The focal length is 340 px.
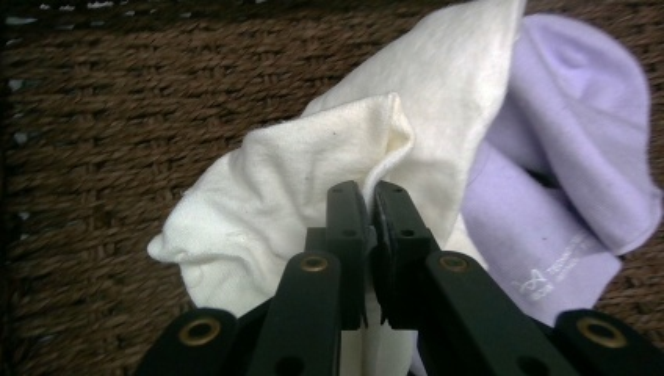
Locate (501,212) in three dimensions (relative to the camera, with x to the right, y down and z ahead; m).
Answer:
(0.068, 0.010, 0.134)

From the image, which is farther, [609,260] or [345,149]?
[609,260]

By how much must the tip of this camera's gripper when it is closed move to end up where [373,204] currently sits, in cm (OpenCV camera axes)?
(0.2, -0.2, -1.3)

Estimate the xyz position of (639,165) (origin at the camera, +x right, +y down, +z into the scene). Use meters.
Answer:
(0.126, -0.009, 0.137)

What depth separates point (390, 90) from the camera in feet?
0.403

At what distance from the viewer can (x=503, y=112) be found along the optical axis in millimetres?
141

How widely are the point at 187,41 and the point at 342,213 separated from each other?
0.126 m

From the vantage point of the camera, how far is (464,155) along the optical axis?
0.111 metres

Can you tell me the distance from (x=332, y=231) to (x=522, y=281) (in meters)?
0.097

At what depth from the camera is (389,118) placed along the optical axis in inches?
3.75

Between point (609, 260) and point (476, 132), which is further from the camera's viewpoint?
point (609, 260)

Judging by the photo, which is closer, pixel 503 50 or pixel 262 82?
pixel 503 50

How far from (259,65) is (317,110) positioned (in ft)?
0.155

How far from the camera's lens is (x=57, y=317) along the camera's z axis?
13.0 centimetres

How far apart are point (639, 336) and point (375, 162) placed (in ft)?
0.221

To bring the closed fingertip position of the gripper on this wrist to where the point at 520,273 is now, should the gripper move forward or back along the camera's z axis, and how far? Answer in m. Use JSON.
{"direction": "forward", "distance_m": 0.022}

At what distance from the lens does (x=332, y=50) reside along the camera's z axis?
0.545ft

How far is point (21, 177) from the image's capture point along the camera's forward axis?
139 mm

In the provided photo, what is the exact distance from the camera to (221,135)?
151 millimetres

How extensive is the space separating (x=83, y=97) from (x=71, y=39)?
0.028m

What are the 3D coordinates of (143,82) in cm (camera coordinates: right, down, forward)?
(-8.5, -4.8, 15.2)

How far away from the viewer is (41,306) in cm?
13.0

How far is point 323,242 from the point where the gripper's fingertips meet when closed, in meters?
0.032

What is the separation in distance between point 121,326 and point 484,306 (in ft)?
0.446

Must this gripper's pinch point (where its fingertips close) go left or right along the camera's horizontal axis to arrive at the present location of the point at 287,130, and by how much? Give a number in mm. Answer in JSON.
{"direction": "left", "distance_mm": 24}
